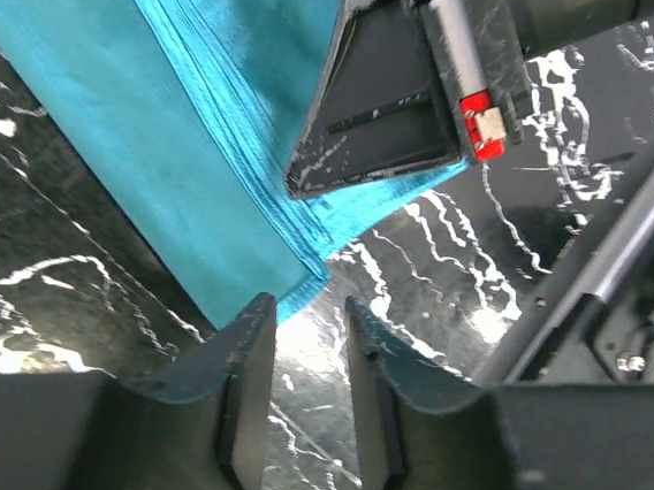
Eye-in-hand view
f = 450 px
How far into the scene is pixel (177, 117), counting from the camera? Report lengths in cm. 19.0
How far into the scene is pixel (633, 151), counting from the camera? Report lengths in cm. 32.5
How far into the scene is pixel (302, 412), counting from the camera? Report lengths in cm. 22.8
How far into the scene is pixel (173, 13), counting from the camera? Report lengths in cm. 19.2
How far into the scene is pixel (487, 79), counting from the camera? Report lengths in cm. 12.7
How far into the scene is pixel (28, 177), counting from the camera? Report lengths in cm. 17.8
